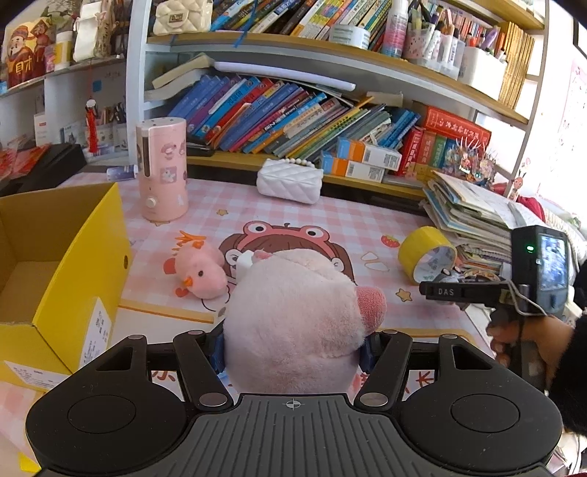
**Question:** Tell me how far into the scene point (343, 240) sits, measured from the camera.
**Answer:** ~461 millimetres.

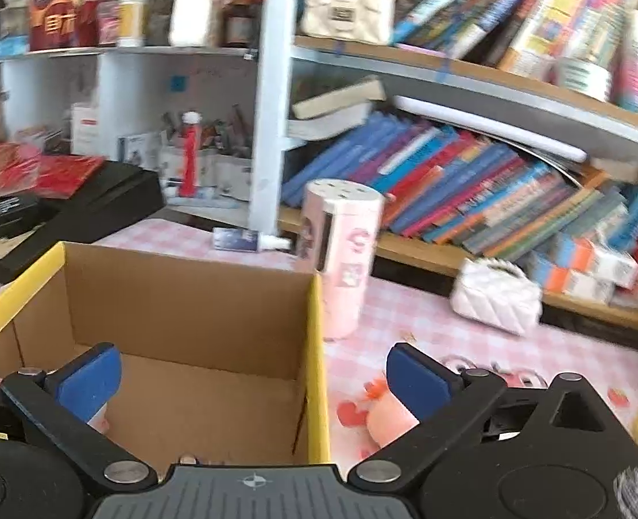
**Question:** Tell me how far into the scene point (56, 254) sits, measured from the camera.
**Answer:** ~330 millimetres.

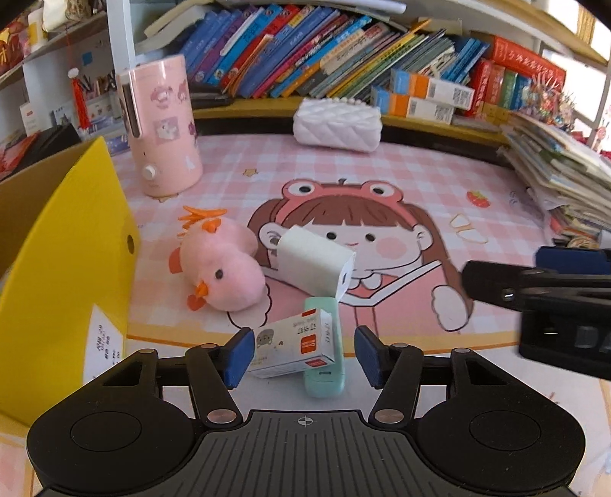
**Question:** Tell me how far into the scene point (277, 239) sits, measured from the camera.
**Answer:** ~263 millimetres.

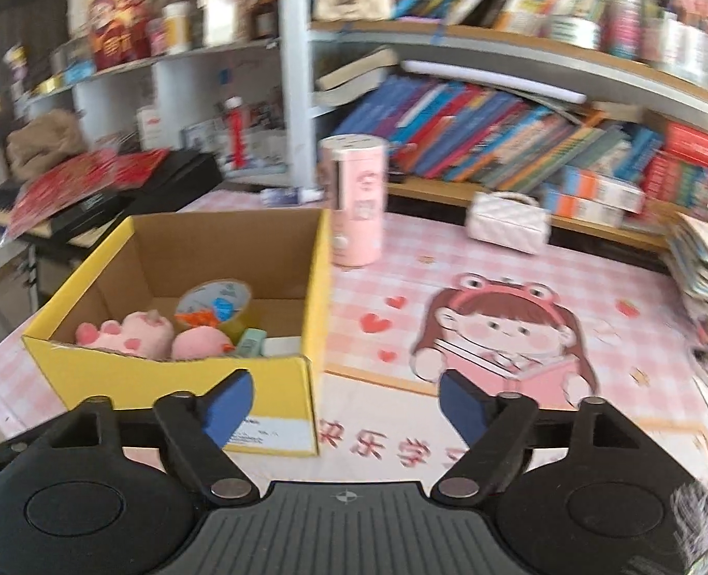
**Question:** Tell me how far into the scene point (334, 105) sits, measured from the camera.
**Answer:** ~641 millimetres.

